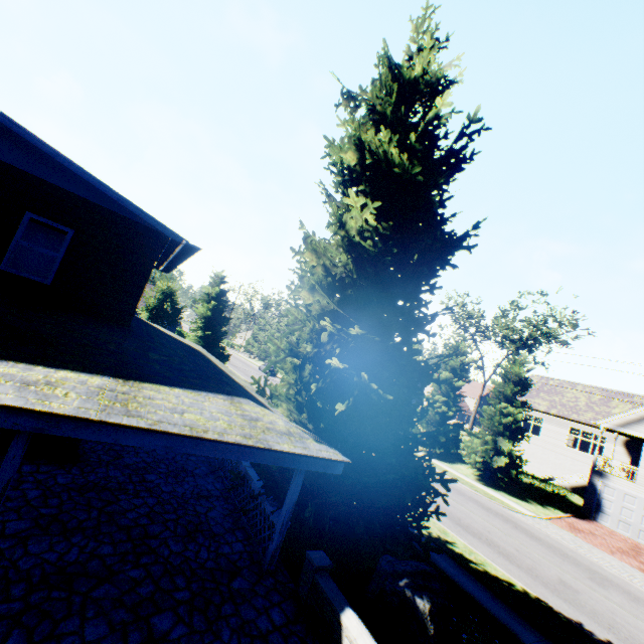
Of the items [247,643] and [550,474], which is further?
[550,474]

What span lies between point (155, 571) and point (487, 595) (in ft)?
30.1

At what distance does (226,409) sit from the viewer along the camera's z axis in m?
7.22

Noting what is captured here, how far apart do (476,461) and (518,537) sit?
9.98 meters

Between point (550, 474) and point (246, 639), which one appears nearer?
point (246, 639)

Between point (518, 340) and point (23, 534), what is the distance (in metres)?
53.5

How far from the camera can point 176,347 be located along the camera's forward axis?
11844 millimetres

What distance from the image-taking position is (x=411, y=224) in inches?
320

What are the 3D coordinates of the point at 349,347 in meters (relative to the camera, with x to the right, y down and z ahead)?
(0.76, 0.70, 8.84)

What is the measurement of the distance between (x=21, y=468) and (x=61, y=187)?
724 cm

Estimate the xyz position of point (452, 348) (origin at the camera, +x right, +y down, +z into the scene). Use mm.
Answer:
(12691, 2597, 31359)

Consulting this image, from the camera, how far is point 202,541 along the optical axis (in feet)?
25.0

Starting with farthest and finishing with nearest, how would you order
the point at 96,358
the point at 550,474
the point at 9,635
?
the point at 550,474 > the point at 96,358 > the point at 9,635

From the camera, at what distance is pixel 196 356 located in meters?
12.8

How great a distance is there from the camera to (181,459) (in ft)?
37.8

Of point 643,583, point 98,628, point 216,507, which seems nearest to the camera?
point 98,628

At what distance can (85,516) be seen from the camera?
712 cm

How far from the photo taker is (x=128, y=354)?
7.70 meters

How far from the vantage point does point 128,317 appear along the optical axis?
9484 mm

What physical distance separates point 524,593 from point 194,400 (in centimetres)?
1196

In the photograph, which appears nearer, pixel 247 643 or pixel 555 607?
pixel 247 643

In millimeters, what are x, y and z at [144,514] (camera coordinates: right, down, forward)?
(-4339, 4708, 7867)

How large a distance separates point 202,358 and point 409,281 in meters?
9.08
